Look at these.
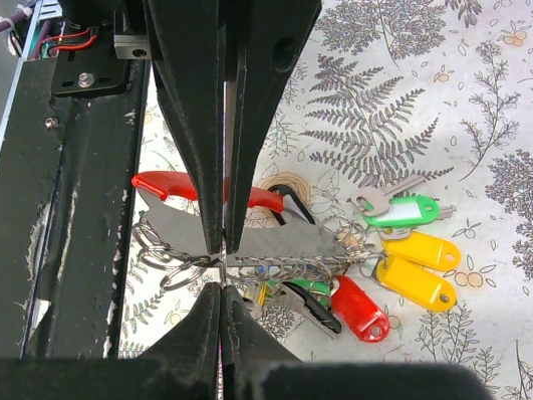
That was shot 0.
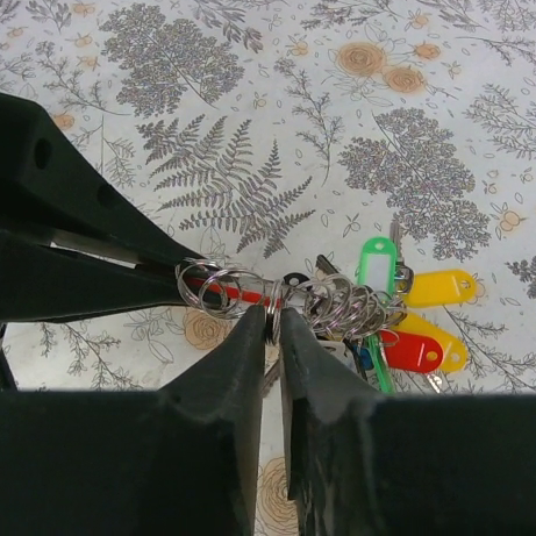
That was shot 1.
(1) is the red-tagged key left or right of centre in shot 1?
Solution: right
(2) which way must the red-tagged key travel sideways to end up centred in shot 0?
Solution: left
